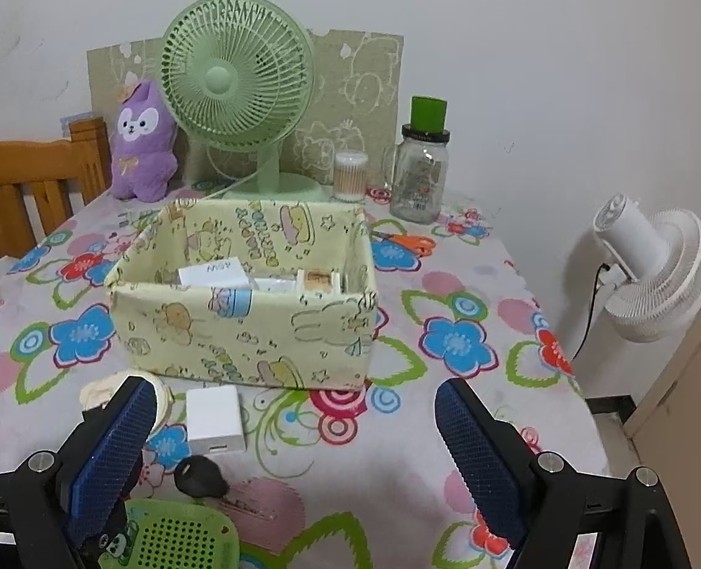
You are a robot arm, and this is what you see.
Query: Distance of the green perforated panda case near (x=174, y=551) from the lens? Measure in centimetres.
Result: About 16.9 cm.
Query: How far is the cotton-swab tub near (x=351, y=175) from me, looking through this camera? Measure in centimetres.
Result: The cotton-swab tub near (x=351, y=175) sits about 60.5 cm away.
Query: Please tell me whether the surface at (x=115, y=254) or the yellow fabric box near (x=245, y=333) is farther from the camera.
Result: It's the surface at (x=115, y=254).
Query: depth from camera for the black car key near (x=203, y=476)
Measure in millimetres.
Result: Approximately 219 mm.
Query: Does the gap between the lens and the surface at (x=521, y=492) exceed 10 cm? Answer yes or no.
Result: No.
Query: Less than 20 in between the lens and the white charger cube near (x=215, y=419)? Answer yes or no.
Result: Yes.
